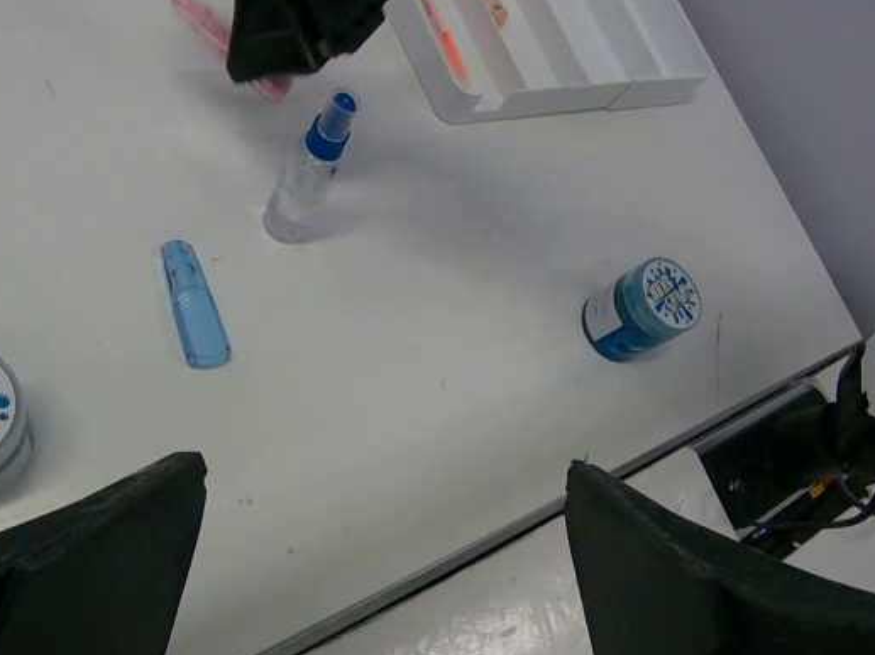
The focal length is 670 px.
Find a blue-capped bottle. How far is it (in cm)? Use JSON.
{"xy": [312, 166], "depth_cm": 38.9}
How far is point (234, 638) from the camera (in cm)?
37.0
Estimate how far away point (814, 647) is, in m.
0.057
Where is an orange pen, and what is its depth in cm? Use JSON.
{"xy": [432, 11], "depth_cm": 59.7}
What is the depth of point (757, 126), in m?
0.802
